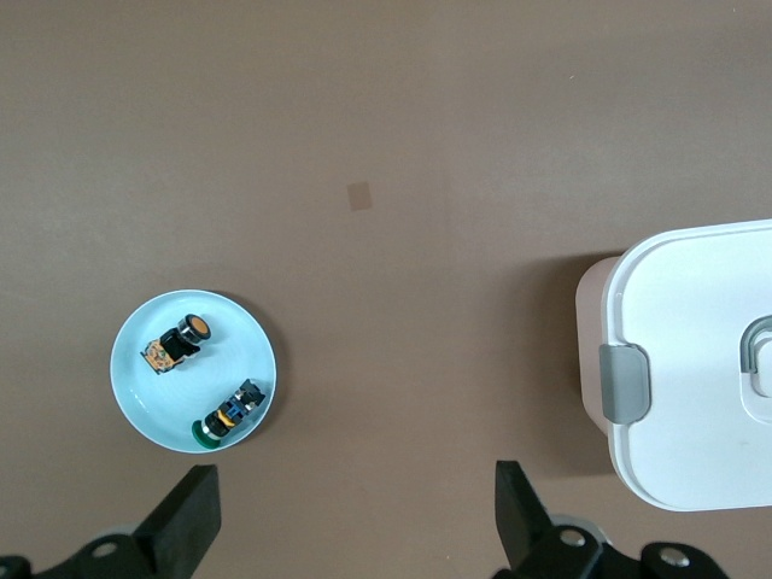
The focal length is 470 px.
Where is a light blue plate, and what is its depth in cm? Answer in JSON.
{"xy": [162, 404], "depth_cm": 53.8}
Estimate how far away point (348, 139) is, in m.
0.512
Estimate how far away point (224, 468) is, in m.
0.544
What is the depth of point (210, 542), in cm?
14.3
